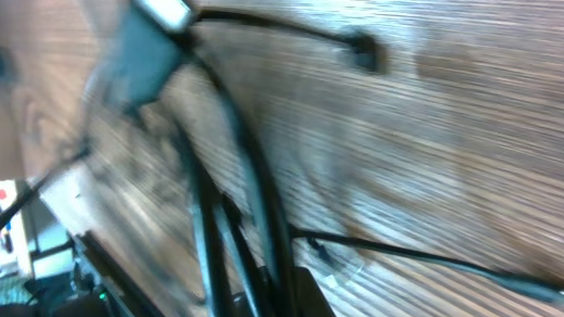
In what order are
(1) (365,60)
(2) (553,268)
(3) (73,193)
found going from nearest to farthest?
(2) (553,268), (1) (365,60), (3) (73,193)

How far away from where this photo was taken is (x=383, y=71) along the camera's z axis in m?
0.154

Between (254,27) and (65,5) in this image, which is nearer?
(254,27)

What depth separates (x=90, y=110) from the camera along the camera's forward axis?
16.41 inches

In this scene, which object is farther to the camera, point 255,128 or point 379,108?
point 255,128

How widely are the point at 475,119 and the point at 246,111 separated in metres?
0.133

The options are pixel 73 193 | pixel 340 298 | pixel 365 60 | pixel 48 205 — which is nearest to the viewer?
pixel 365 60

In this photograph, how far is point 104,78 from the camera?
14.58 inches

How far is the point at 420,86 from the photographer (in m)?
0.144

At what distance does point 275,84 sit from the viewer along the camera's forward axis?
0.658 ft

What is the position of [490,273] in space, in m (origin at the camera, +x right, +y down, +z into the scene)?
(0.084, 0.046, 0.140)

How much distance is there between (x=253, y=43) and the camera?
206 mm

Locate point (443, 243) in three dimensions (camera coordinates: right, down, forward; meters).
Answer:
(0.070, 0.037, 0.151)

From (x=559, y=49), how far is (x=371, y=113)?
0.072 meters

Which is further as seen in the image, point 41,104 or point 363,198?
point 41,104

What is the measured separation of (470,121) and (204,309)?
0.278m

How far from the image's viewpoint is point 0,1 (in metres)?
0.616

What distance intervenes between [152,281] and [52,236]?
2.211 metres

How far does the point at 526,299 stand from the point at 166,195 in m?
0.279

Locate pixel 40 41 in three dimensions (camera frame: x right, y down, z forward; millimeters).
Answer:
(-344, -167, 500)

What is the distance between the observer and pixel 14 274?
2087 millimetres

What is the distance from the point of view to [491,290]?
14.1 cm

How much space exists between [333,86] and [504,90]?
75mm
